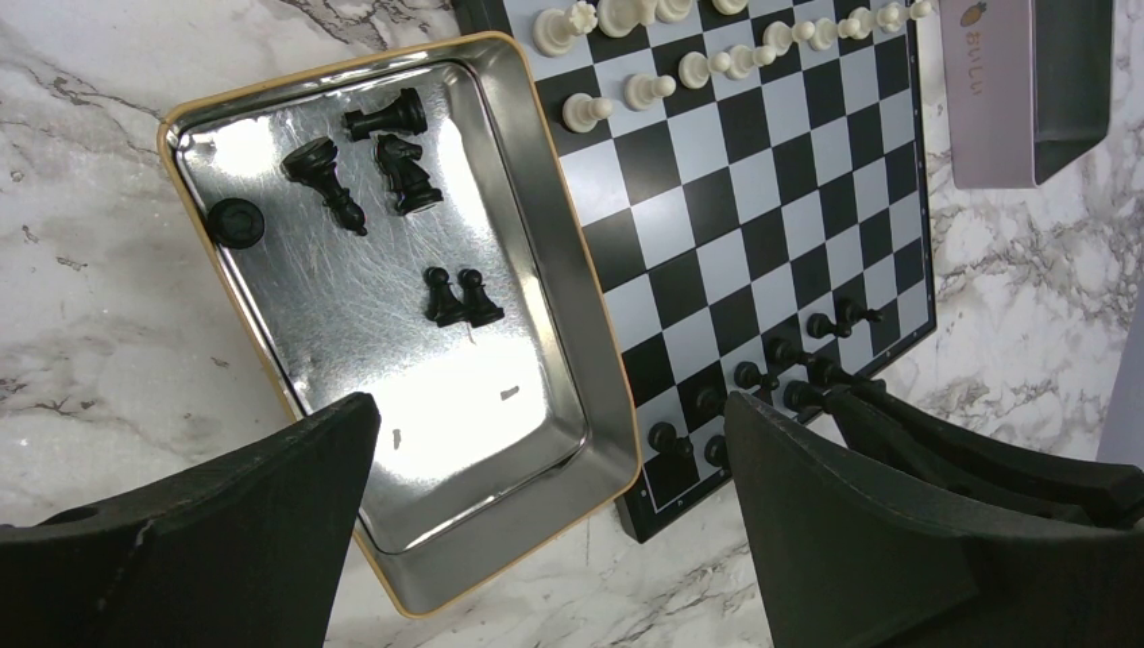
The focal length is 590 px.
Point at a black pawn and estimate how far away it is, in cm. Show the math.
Location: (486, 311)
Endpoints: (470, 269), (488, 322)
Span in the image = sqrt((488 - 470)^2 + (322 - 269)^2) = 56 px
Real span: about 2.4 cm
Distance from the camera = focal length * real span / span in the image = 590 * 2.4 / 56 = 25.3 cm
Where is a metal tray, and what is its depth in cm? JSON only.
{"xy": [506, 439], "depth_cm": 27.7}
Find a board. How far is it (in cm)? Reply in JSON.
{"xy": [749, 189], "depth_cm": 30.6}
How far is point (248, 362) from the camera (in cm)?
21.8
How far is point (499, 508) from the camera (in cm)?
27.5
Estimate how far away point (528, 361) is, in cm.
27.5
